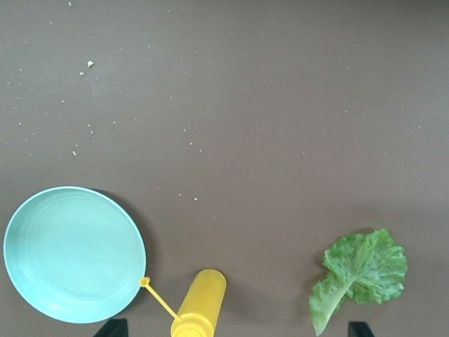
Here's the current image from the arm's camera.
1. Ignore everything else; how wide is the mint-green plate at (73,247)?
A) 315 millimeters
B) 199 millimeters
B
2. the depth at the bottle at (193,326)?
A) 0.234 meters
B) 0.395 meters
B
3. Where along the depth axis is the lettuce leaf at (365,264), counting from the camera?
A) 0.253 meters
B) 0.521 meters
B
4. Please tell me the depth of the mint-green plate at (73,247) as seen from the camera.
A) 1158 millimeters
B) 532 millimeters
B
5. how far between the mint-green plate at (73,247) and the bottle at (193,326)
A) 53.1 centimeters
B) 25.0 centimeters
B
